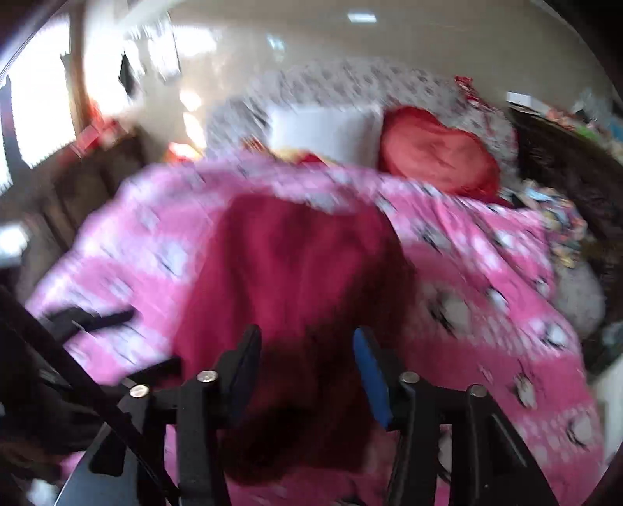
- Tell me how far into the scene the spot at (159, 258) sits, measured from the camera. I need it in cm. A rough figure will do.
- Somewhere near 32 centimetres.
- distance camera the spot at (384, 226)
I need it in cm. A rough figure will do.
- 22 centimetres, roughly.
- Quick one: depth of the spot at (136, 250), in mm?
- Roughly 335 millimetres.
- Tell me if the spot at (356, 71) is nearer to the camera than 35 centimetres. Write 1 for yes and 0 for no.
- 0
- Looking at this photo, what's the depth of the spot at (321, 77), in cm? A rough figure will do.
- The depth is 68 centimetres.
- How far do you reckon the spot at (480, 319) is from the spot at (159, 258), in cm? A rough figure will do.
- About 43 centimetres.
